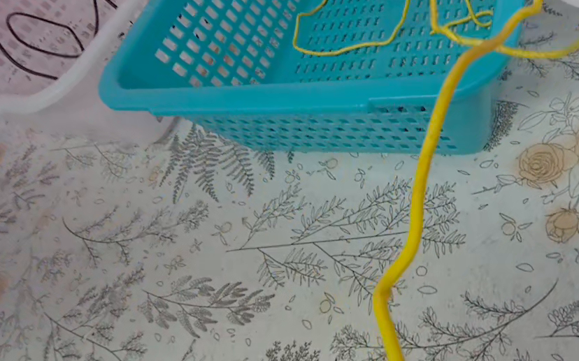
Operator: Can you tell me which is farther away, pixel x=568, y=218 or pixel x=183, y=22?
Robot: Pixel x=183, y=22.
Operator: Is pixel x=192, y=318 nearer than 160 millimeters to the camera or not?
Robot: No.
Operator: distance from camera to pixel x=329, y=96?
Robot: 218 millimeters.
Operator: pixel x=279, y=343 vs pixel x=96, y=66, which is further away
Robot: Pixel x=96, y=66.
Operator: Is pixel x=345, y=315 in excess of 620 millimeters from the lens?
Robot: No.
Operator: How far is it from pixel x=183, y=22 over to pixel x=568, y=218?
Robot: 289 millimeters.
